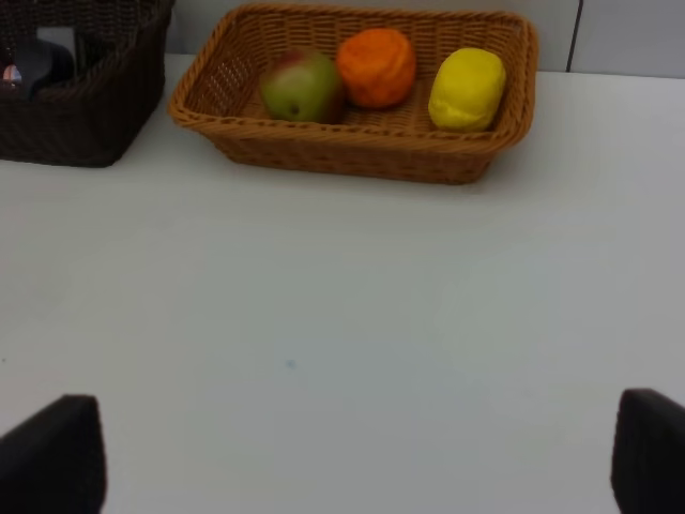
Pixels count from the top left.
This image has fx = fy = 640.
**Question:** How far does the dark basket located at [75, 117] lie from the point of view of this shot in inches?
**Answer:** About 20.9 in.

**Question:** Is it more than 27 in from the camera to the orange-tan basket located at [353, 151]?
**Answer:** No.

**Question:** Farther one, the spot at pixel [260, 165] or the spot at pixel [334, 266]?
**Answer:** The spot at pixel [260, 165].

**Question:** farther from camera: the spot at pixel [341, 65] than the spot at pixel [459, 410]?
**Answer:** Yes.

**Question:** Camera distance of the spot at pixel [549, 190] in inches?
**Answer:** About 21.1 in.

